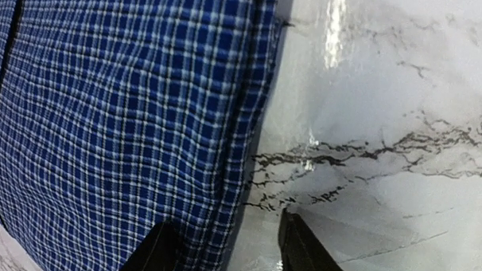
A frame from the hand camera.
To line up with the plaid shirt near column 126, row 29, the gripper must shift left.
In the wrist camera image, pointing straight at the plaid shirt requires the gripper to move up.
